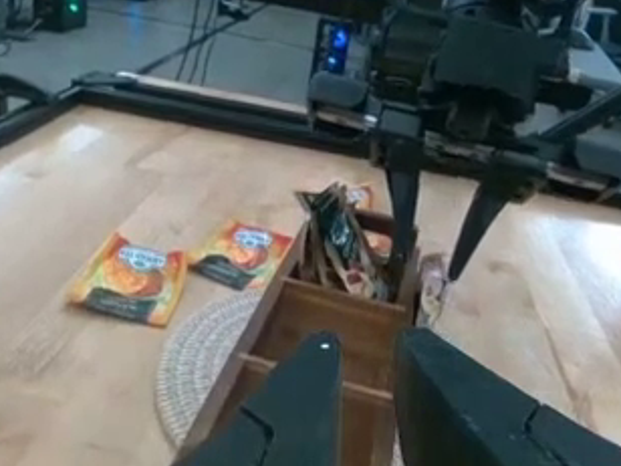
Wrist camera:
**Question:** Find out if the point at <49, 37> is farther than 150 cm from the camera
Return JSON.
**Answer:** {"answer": true}

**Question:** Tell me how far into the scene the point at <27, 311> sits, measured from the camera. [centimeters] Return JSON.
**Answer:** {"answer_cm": 38.9}

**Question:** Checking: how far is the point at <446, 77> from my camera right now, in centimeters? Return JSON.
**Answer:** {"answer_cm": 32.3}

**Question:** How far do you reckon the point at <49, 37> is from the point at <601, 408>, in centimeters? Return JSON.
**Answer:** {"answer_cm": 396.7}

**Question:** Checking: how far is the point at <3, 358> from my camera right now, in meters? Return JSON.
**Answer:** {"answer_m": 0.350}

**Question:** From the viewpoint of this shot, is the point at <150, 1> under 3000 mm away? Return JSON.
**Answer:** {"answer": false}

